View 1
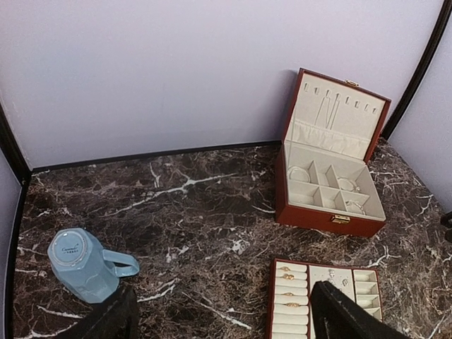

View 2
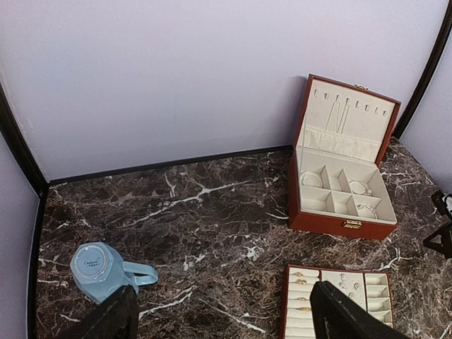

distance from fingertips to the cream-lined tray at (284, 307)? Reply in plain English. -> Distance from the claw tips to the cream-lined tray at (284, 307) is estimated at 29.7 centimetres.
